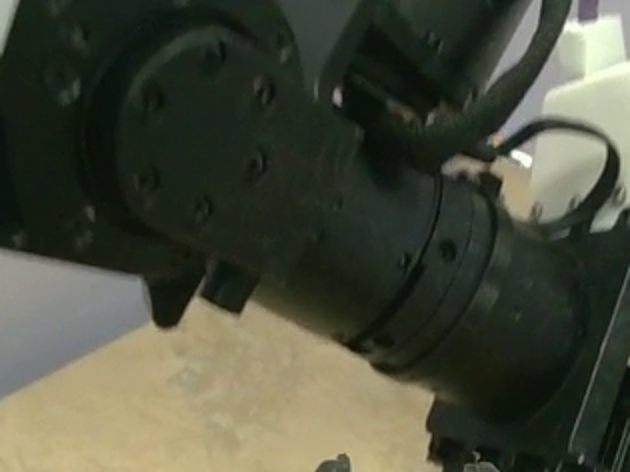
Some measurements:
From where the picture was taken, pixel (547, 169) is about 28.2 centimeters away.
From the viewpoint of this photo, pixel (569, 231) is 25.8 centimeters away.
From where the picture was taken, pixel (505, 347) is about 22.3 centimeters away.
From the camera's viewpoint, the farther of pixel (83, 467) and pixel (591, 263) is pixel (83, 467).
